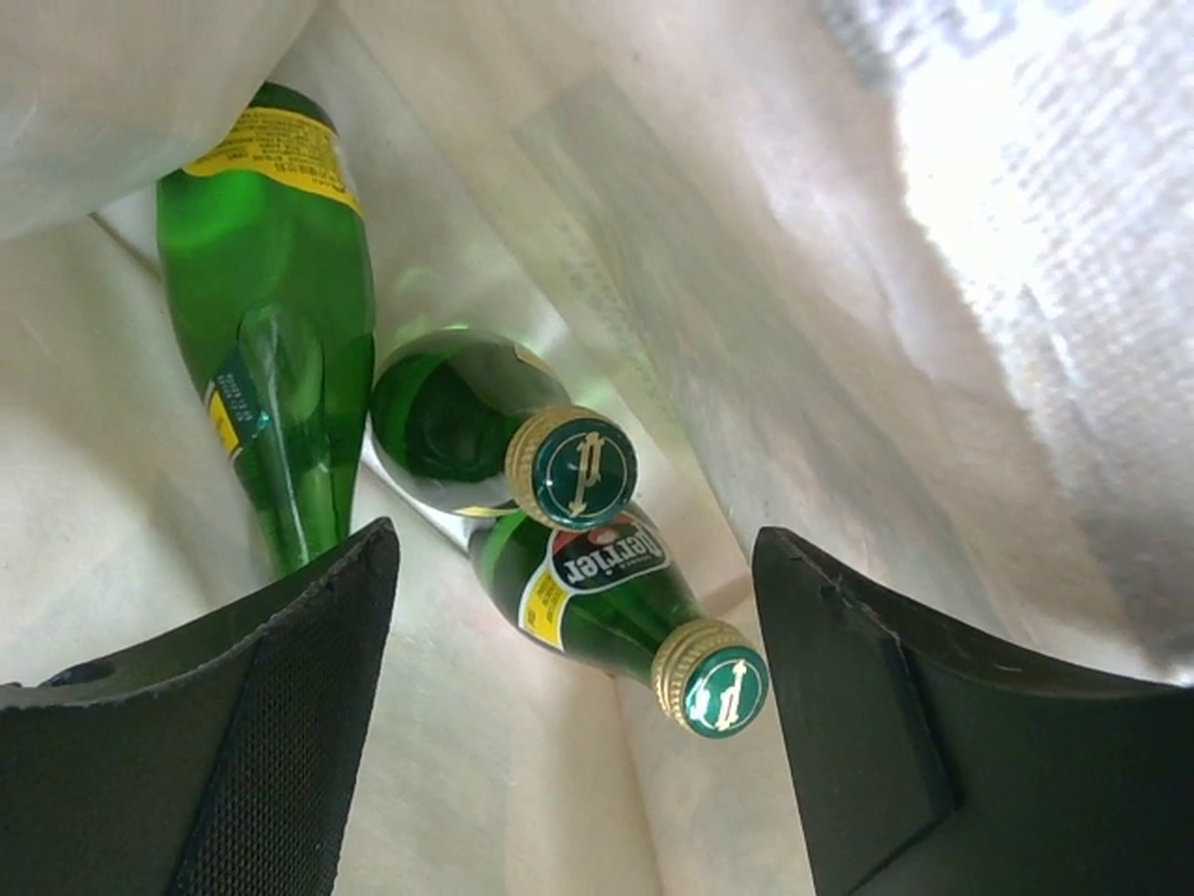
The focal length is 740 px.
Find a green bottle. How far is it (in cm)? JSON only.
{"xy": [263, 247], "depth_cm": 22.5}
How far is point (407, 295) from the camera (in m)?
0.31
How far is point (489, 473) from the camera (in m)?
0.19
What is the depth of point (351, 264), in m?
0.24
